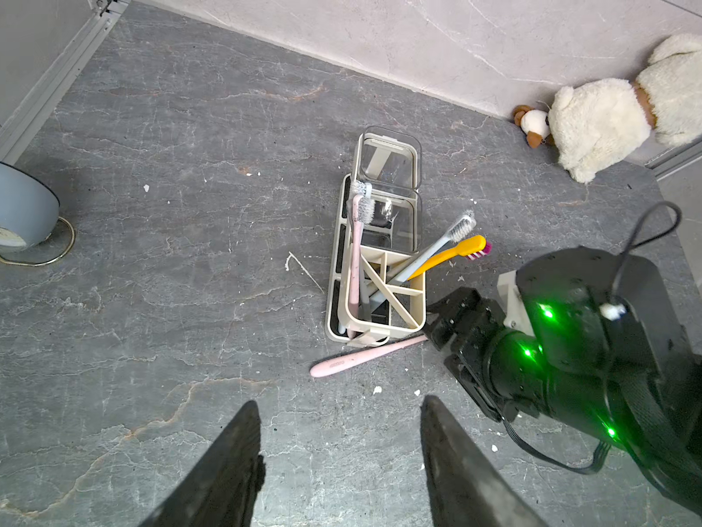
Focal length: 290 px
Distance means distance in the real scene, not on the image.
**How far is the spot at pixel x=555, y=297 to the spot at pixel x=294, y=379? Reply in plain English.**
About 26.7 centimeters, straight-line.

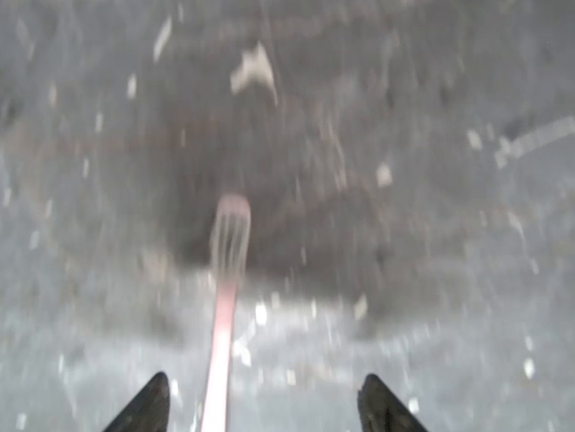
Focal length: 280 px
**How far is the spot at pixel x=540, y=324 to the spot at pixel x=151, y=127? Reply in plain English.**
About 15.5 centimeters, straight-line.

